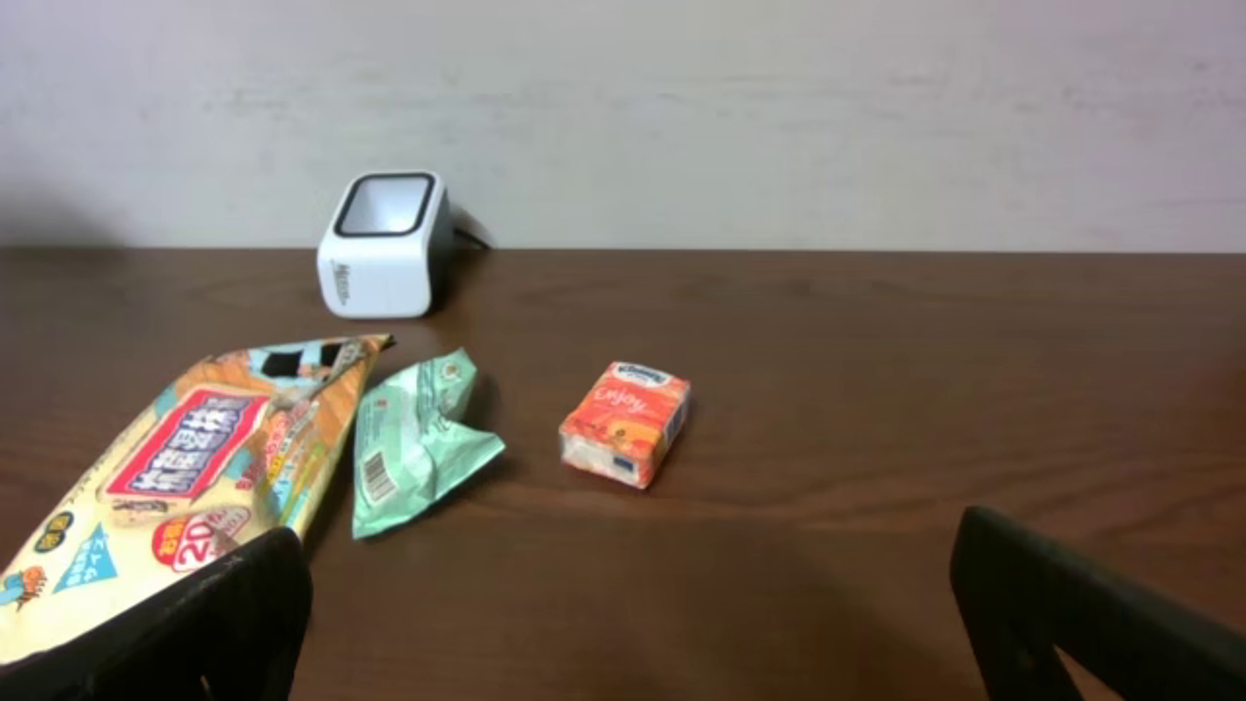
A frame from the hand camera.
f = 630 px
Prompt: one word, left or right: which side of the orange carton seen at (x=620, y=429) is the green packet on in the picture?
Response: Left.

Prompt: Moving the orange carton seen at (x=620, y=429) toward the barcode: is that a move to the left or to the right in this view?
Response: Left.

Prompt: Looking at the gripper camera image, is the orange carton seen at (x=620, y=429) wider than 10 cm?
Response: Nope.

